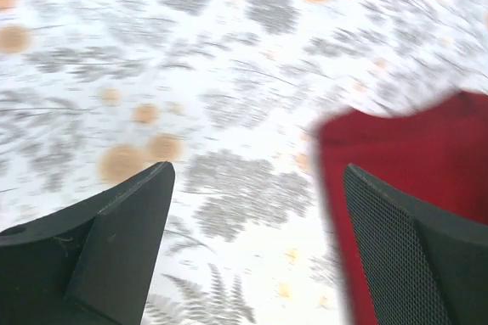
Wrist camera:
How far do I need to slide sideways to line up with the red cloth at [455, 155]? Give it in inches. About 9.1 inches right.
